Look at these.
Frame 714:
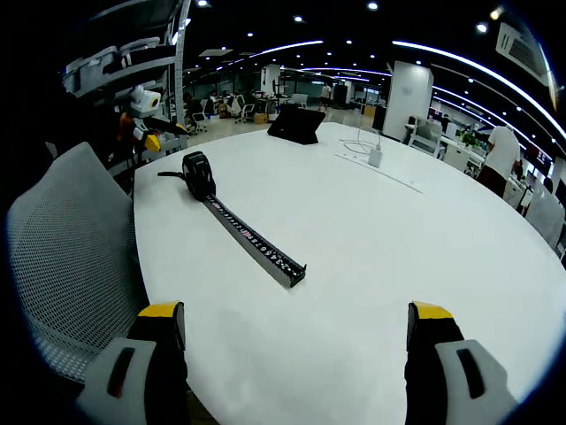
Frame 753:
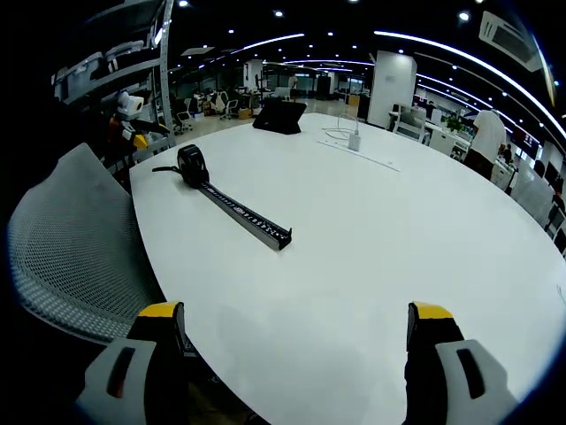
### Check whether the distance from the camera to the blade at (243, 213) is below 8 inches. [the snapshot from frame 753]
No.

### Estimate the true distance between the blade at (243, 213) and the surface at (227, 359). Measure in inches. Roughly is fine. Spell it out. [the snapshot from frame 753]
Eight inches.

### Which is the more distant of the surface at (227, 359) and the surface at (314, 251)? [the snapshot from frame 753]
The surface at (314, 251).

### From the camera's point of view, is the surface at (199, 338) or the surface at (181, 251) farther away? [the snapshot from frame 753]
The surface at (181, 251).

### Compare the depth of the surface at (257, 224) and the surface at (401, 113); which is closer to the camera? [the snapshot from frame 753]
The surface at (257, 224).

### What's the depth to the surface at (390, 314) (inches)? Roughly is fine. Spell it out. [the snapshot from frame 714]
Seven inches.

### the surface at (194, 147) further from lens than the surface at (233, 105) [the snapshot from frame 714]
No.

